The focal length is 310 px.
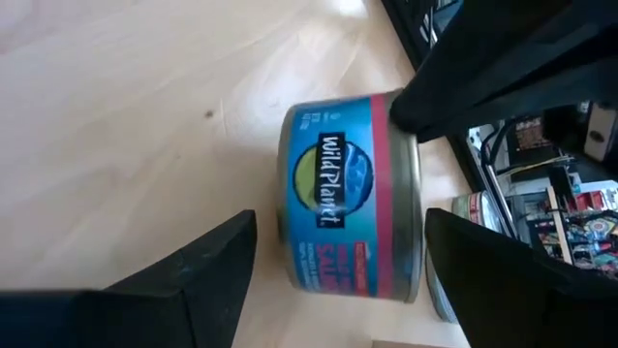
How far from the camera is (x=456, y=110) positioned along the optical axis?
9.7 centimetres

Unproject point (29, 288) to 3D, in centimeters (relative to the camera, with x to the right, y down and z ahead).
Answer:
(-7.2, 3.0, 8.0)

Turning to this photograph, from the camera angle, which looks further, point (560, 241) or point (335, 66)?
point (560, 241)

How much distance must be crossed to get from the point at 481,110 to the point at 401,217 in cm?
4.2

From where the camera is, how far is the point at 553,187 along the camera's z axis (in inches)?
128.09

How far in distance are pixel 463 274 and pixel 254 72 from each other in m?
0.13

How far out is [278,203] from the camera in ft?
0.37

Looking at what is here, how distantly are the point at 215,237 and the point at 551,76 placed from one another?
0.11 meters

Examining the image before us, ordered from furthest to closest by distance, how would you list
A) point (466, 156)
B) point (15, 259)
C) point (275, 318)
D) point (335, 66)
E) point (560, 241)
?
point (560, 241)
point (466, 156)
point (335, 66)
point (275, 318)
point (15, 259)

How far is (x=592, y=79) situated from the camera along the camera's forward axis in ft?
0.31

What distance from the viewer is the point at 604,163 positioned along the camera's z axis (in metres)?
0.15

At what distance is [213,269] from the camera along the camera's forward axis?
7.1 cm

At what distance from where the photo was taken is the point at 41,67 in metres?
0.09

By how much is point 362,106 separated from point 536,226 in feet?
12.54

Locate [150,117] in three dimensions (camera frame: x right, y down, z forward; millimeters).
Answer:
(-59, -21, 116)

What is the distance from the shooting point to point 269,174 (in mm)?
157

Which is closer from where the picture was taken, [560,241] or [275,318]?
[275,318]

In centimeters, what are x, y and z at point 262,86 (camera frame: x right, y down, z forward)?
(-2.5, -4.6, 16.8)

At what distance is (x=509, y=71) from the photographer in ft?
0.29

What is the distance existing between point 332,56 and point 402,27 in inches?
7.24

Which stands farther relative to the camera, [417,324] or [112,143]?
[417,324]

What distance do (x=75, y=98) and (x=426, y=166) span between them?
0.32 meters

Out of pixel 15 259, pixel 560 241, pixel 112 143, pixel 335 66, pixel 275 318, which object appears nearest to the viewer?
pixel 15 259
